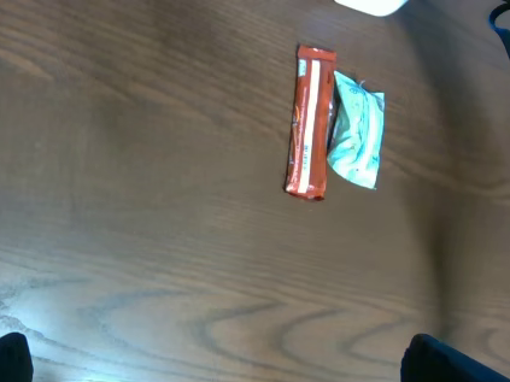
Query: Does the orange snack packet seen at (305, 178) lie left or right of the jaws?
Result: Right.
Query: Can you see if the pale green packet seen at (357, 134) is left of the fingertips?
Result: No.
Query: Find the distance between the orange snack packet seen at (305, 178) and the camera.
Result: 17.5 in.
Query: how far in front of the tool tip is the pale green packet seen at (357, 134), along the approach
Result: 14.7 in.
